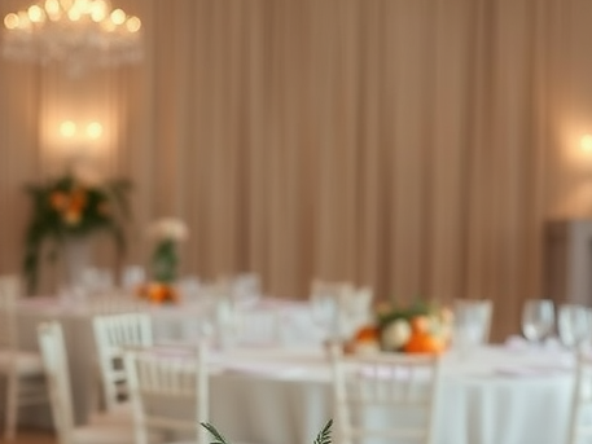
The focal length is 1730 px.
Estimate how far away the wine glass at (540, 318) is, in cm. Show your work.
Endpoints: (538, 299), (538, 343)
Actual size ~ 18.7 cm
Apparent size = 343 - 299 = 44 px
Distance from the camera = focal length * actual size / apparent size = 1730 * 18.7 / 44 = 735.2 cm
